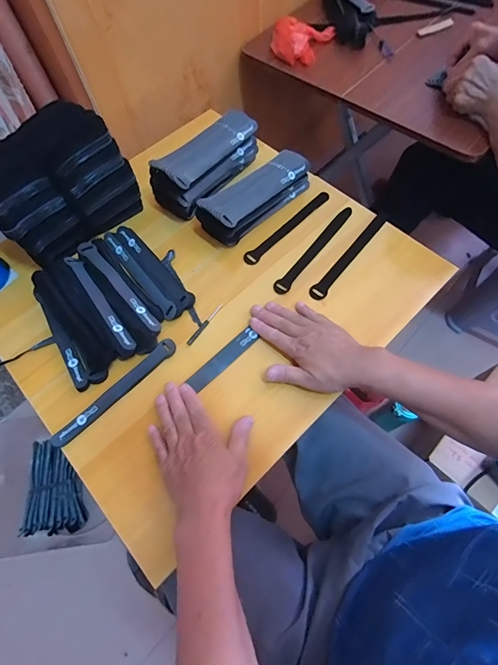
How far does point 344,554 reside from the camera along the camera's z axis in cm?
45.9

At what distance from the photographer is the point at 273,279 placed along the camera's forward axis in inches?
21.71

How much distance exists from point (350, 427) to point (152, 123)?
0.73 metres

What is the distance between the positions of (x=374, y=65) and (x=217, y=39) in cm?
33.8

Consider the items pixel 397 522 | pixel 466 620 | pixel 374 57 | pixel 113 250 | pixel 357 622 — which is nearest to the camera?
pixel 466 620

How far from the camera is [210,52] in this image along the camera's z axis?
0.75m

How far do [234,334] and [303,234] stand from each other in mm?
215

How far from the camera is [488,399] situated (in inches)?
14.92

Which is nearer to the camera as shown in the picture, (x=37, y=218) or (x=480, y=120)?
(x=37, y=218)

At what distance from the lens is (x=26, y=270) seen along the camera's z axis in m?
0.59

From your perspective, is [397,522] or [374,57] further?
[374,57]

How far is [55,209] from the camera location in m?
0.51

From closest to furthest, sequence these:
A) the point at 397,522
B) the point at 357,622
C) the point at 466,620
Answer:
the point at 466,620, the point at 357,622, the point at 397,522

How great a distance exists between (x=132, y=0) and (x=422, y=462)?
0.88m

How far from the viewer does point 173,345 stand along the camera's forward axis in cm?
50.7

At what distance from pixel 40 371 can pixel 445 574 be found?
1.764ft

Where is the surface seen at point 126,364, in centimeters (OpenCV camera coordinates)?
(-17.7, 4.7, 50.4)

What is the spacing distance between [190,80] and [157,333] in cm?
60.3

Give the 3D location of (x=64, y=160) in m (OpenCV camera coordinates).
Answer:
(-0.262, -0.244, 0.496)

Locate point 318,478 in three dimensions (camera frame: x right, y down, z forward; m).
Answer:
(0.105, 0.220, 0.528)

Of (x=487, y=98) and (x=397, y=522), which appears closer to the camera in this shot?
(x=397, y=522)

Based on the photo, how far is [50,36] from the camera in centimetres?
57.5

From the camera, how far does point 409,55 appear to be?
2.462 feet
